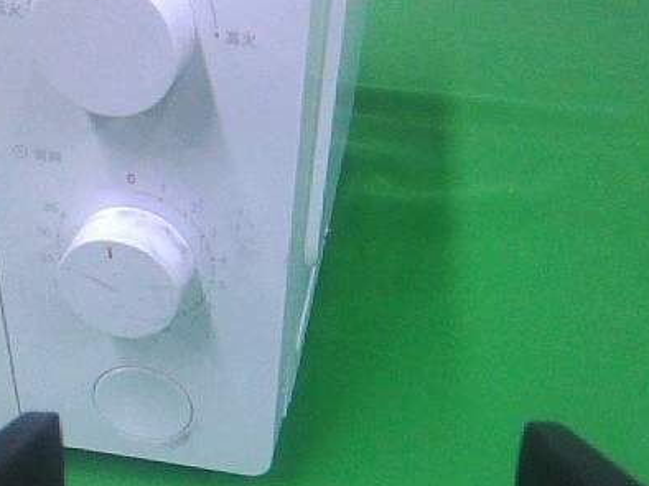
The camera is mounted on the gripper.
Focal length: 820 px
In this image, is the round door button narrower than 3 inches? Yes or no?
Yes.
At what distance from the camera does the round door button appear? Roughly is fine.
11 inches.
